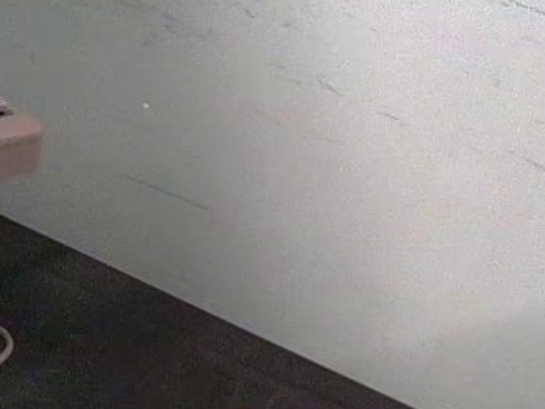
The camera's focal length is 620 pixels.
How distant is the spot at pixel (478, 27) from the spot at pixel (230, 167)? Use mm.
292 millimeters
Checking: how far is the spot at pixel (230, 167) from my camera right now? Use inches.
28.2 inches
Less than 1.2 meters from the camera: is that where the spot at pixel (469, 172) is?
yes
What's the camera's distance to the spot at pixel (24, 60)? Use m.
0.751 meters
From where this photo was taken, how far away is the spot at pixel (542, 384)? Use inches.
27.0 inches
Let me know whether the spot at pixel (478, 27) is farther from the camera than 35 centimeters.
yes
